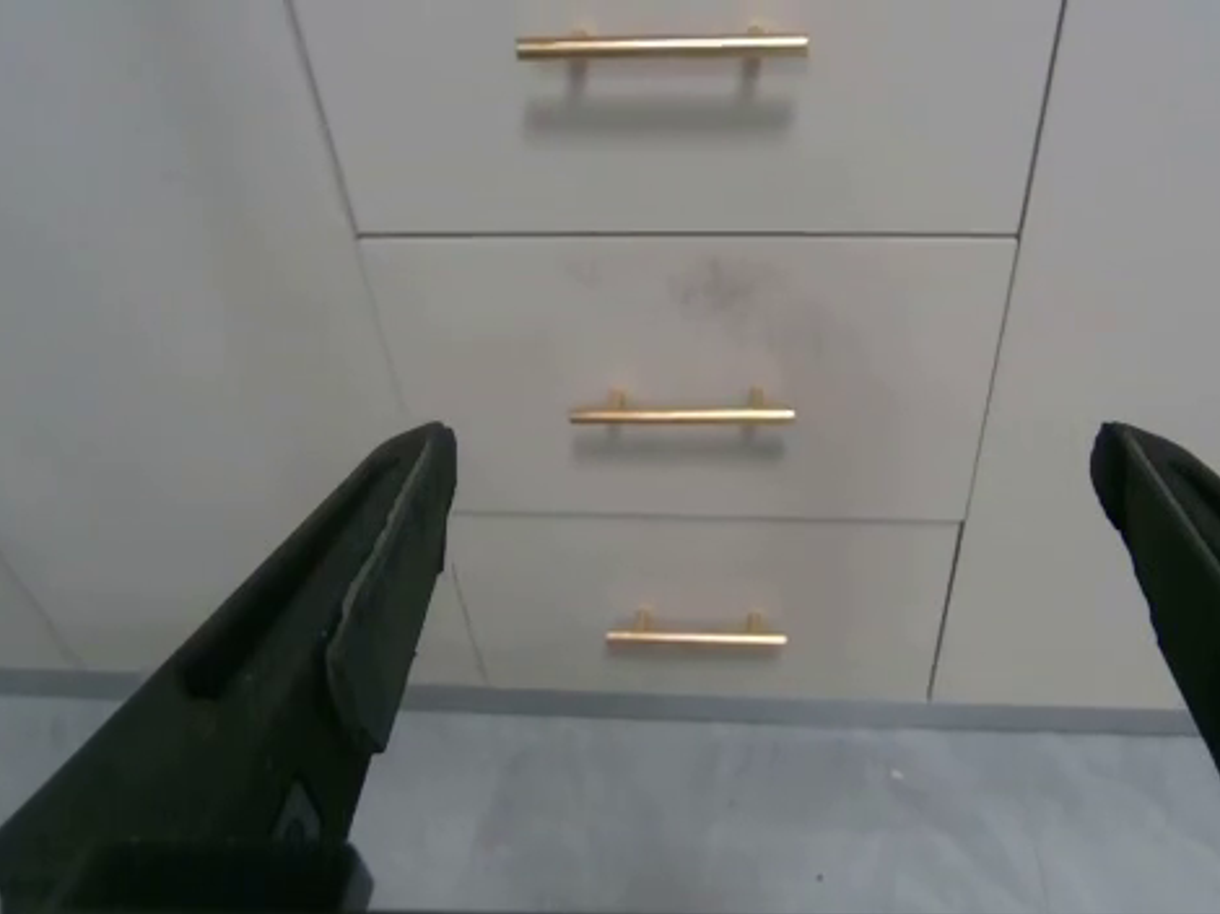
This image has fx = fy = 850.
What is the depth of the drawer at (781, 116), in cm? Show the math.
Actual size ≈ 39.3 cm
Edges: (328, 116), (1039, 116)
Size in pixels = 1039 - 328 = 711 px
Distance from the camera = focal length × actual size / size in pixels = 850 × 39.3 / 711 = 47.0 cm
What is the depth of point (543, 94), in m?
0.464
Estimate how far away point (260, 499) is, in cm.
68.7
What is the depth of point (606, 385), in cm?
58.2
